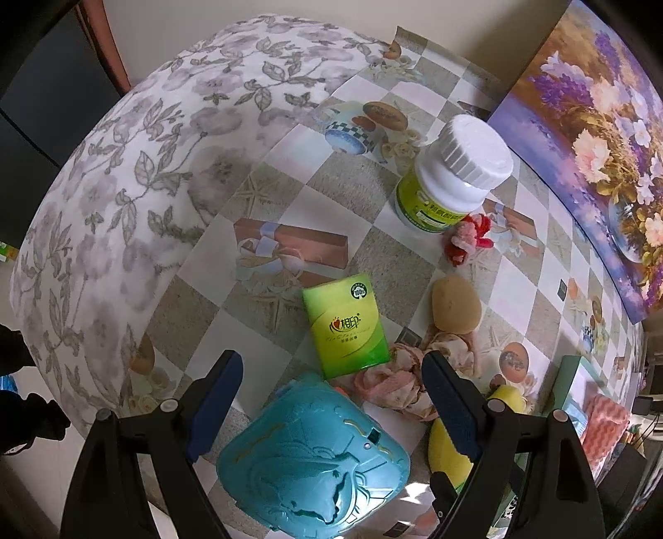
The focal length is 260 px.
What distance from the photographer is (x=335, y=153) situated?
0.698 feet

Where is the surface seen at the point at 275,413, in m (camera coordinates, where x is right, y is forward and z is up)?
(-0.023, 0.097, -0.055)

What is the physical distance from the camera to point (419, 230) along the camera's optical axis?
0.208 meters

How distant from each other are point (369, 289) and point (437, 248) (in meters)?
0.087

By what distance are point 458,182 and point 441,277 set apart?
8.5 centimetres

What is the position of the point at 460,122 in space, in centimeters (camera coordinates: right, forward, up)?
(7.8, 11.4, 9.6)

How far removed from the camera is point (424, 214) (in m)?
0.173

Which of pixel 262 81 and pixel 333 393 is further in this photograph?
pixel 262 81

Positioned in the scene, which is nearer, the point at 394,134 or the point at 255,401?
the point at 255,401

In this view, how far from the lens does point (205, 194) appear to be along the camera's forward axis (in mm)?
192

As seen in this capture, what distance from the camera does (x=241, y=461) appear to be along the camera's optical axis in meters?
0.088

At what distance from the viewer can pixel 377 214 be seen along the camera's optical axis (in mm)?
206

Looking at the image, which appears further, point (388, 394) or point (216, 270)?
point (216, 270)

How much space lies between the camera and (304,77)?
9.06 inches

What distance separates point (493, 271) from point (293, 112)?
256mm

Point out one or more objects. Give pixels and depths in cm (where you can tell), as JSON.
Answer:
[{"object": "flower painting", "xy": [592, 137]}, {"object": "green tissue pack", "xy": [347, 326], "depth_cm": 16.3}]

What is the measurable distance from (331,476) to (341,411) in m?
0.032

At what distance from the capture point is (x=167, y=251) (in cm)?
18.1
